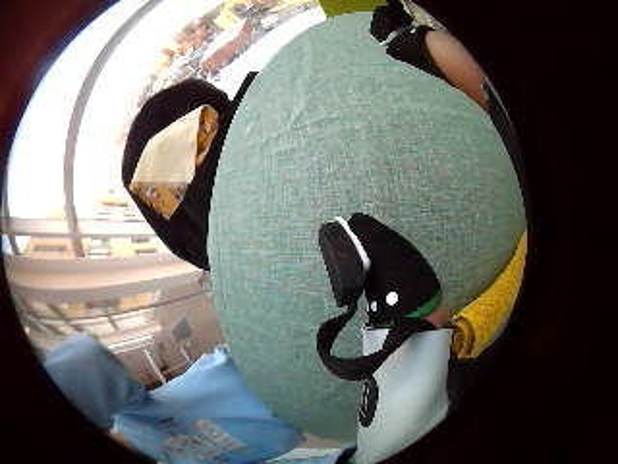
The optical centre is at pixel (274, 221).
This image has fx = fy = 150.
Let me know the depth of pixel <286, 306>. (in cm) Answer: About 14.1 centimetres from the camera.
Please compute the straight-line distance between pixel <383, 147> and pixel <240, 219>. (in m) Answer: About 0.159 metres, straight-line.
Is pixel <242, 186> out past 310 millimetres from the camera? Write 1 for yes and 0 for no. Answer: 0
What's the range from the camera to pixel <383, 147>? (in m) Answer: Roughly 0.093 metres from the viewpoint.
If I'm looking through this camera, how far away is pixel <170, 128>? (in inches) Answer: 12.3 inches or so.
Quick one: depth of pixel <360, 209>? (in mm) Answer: Roughly 106 millimetres.
